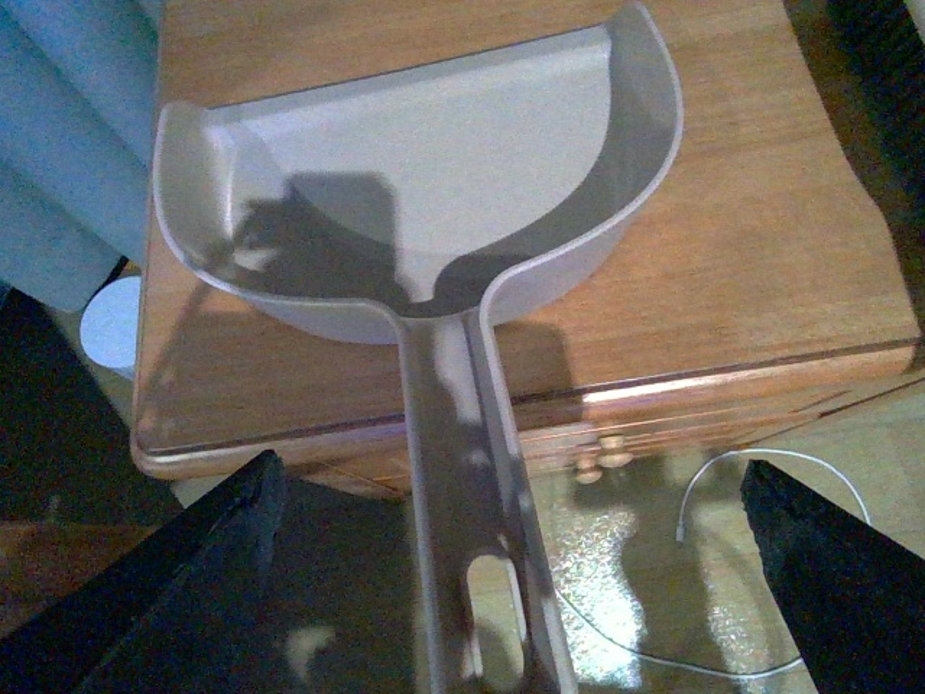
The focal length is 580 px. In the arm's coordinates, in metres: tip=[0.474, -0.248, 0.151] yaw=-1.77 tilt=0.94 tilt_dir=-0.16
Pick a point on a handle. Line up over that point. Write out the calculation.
Handle: pixel (463, 476)
Spot straight below the gripper: (501, 521)
Offset right in the picture ≈ -0.011 m
Offset up in the picture ≈ 0.014 m
Picture right, in the arm's axes = (cos(yaw), sin(yaw)) = (cos(-1.77), sin(-1.77)) = (-0.198, -0.980)
Picture up, in the arm's axes = (-sin(yaw), cos(yaw)) = (0.980, -0.198)
Move = offset right * picture right + offset up * picture up = -0.011 * (-0.198, -0.980) + 0.014 * (0.980, -0.198) = (0.016, 0.008) m
New position = tip + move = (0.474, -0.248) + (0.016, 0.008) = (0.490, -0.240) m
Distance to move = sqrt(0.016^2 + 0.008^2) = 0.018 m
Already lined up (within 0.02 m)? 0.018 < 0.02, so yes
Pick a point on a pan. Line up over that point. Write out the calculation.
Pan: pixel (434, 159)
Spot straight below the gripper: (501, 521)
Offset right in the picture ≈ -0.030 m
Offset up in the picture ≈ 0.180 m
Picture right, in the arm's axes = (cos(yaw), sin(yaw)) = (cos(-1.77), sin(-1.77)) = (-0.198, -0.980)
Picture up, in the arm's axes = (-sin(yaw), cos(yaw)) = (0.980, -0.198)
Move = offset right * picture right + offset up * picture up = -0.030 * (-0.198, -0.980) + 0.180 * (0.980, -0.198) = (0.182, -0.006) m
New position = tip + move = (0.474, -0.248) + (0.182, -0.006) = (0.656, -0.254) m
Distance to move = sqrt(0.182^2 + (-0.006)^2) = 0.182 m
Already lined up (within 0.02 m)? 0.182 >= 0.02, so no
